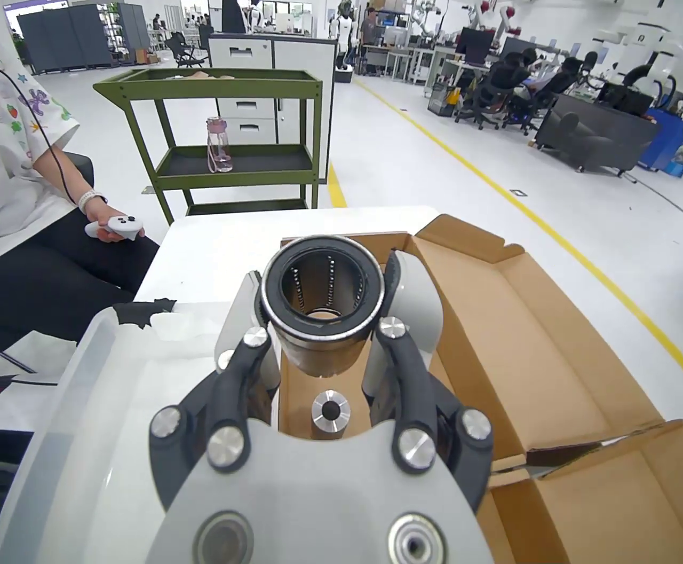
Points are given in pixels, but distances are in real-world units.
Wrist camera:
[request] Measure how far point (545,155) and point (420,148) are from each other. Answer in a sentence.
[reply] A straight line from point (545,155) to point (420,148) would be 4.5 ft long.
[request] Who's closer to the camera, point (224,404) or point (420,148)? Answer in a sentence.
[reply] Between point (420,148) and point (224,404), the nearer to the camera turns out to be point (224,404).
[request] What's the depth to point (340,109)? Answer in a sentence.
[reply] The scene depth at point (340,109) is 10.4 ft.
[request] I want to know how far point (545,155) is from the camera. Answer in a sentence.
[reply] Point (545,155) has a depth from the camera of 8.3 ft.
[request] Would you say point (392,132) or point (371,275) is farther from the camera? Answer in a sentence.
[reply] Measured from the camera, the farther of point (392,132) and point (371,275) is point (392,132).
